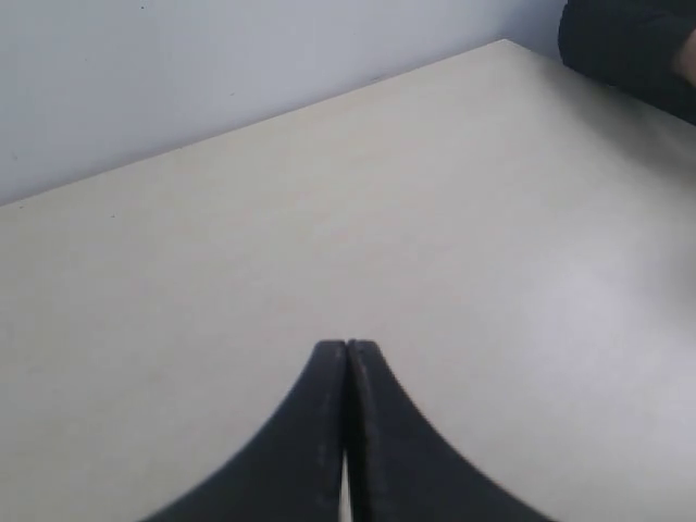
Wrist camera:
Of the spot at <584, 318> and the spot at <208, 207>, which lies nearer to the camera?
The spot at <584, 318>
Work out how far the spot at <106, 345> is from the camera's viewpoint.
17.3 inches
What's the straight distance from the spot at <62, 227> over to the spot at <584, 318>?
20.0 inches
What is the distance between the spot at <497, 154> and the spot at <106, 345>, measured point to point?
19.6 inches
